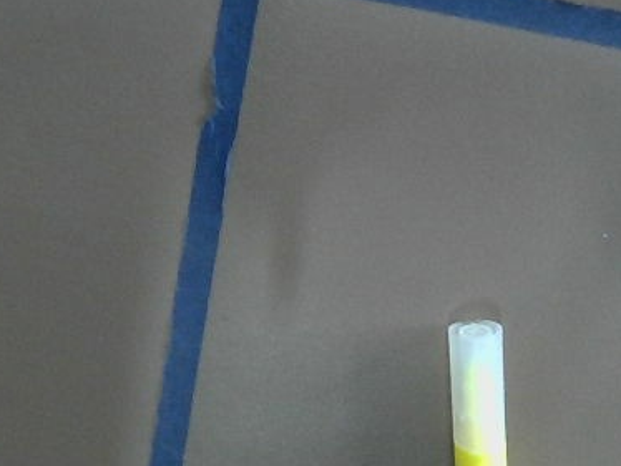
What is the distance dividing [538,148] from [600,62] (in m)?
0.030

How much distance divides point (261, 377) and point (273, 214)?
5.0 cm

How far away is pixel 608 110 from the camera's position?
21.2cm

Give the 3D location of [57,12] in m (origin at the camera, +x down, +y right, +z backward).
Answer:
(-0.060, -0.069, -0.213)

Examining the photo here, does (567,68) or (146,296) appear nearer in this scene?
(567,68)

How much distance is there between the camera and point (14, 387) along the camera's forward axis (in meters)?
0.238

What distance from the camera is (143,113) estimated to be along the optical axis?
218 mm

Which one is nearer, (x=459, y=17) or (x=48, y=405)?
(x=459, y=17)

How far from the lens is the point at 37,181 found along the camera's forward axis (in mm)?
224

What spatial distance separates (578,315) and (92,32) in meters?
0.162

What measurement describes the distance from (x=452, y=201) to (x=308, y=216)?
42 mm

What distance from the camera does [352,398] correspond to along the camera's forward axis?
0.771 feet

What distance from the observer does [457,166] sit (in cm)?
21.8

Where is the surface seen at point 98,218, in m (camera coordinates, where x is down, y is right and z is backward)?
(-0.004, -0.060, -0.226)

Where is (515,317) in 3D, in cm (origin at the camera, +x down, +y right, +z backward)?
(2.5, 6.1, -22.7)

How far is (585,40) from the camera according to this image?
8.20 inches

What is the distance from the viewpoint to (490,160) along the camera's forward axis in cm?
21.7

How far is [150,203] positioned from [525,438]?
13.4cm

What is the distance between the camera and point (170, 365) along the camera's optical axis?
0.235 m

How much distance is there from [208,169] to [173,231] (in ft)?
0.068
